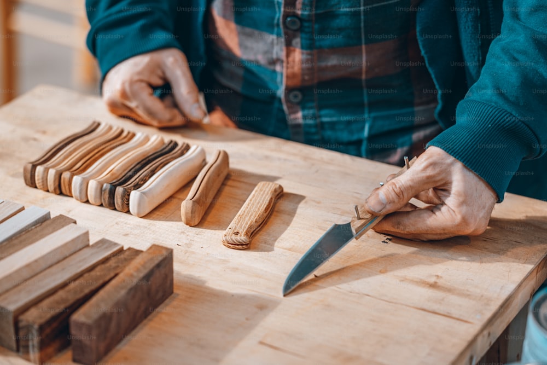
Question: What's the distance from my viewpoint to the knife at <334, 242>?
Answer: 914 mm

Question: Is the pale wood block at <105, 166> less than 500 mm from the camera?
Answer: No

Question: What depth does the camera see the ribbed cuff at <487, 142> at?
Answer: 948 mm

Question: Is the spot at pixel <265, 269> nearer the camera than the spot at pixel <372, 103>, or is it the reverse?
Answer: The spot at pixel <265, 269>

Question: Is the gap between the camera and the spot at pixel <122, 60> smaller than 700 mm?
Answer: No

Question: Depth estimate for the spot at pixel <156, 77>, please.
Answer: 1187 mm

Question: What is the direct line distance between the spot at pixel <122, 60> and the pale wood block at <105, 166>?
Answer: 205 mm

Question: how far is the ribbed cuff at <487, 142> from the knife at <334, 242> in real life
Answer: 193 mm

